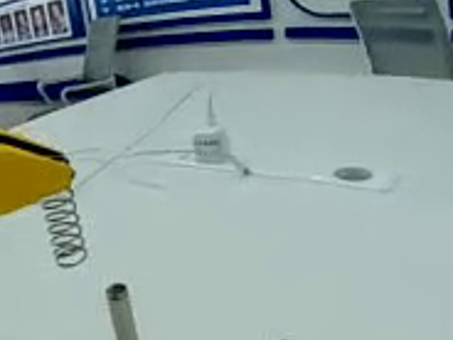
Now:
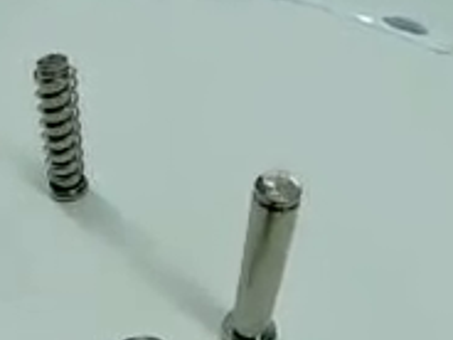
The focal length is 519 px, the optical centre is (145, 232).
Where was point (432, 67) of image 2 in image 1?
[379, 208]
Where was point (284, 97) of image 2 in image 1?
[269, 270]
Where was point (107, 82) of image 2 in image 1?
[134, 285]
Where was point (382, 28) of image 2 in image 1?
[335, 183]
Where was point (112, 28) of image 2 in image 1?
[121, 234]
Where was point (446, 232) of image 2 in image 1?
out of view
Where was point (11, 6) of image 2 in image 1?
[28, 222]
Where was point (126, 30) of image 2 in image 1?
[134, 235]
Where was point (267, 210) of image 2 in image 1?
out of view
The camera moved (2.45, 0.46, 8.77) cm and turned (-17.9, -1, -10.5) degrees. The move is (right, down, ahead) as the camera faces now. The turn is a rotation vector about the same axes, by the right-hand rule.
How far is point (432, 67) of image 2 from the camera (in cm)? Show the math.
In image 1: (379, 208)
Lens distortion: too large to triangulate
Depth: about 31.5 cm
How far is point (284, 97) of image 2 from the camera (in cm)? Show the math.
In image 1: (269, 270)
Lens distortion: too large to triangulate
Depth: about 27.2 cm
